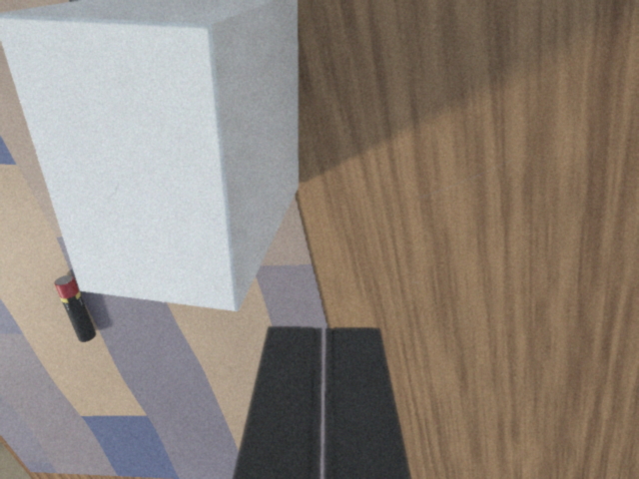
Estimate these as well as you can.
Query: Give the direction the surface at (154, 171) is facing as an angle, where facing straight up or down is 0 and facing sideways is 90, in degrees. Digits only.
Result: 0
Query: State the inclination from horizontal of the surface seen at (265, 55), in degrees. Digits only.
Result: 90
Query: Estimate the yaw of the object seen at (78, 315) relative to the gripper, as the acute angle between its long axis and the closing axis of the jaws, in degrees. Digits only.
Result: 87
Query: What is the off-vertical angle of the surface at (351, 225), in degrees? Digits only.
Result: 90
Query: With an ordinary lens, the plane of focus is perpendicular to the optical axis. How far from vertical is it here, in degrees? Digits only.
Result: 57
